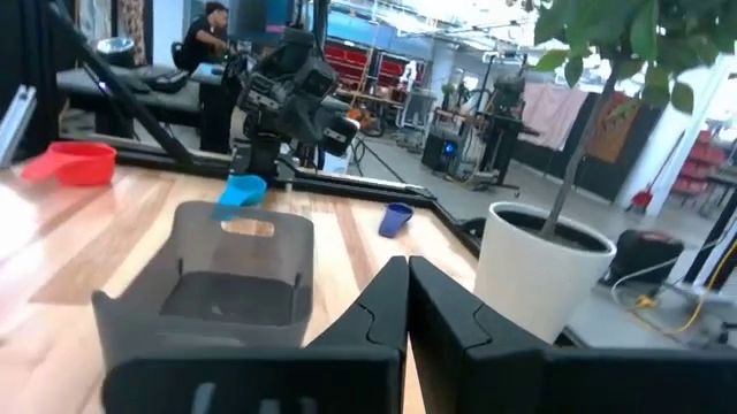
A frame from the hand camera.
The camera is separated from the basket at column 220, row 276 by 41.3 centimeters.
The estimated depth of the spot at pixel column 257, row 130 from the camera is 70.2 centimeters.
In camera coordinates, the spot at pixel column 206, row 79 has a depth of 104.0 centimeters.
